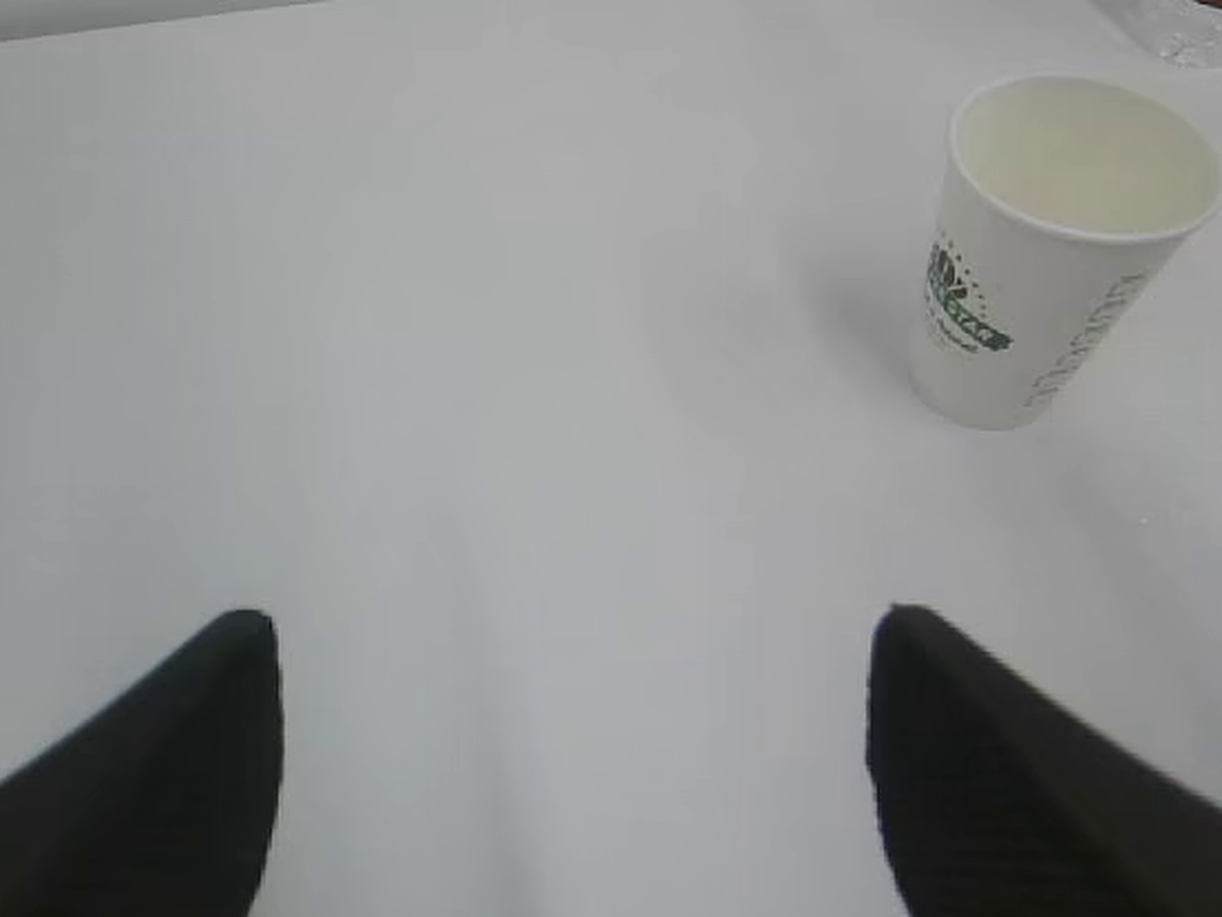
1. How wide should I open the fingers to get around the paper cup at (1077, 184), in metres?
roughly 0.078 metres
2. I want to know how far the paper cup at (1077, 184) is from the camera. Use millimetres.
Around 400 millimetres.
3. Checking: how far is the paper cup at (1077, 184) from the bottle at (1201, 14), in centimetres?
It comes to 23.3 centimetres.
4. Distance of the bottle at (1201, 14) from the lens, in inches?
21.7 inches, roughly.
